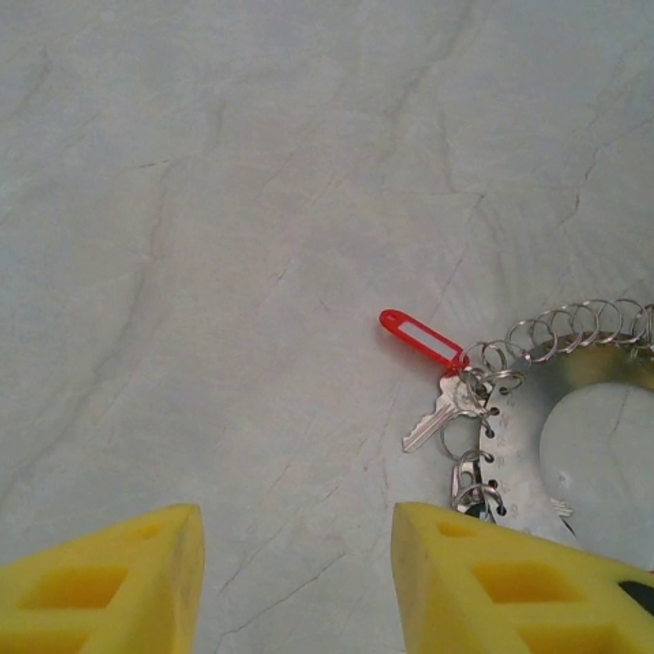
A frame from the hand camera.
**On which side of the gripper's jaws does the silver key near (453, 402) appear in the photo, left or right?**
right

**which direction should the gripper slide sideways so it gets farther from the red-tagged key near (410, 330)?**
left

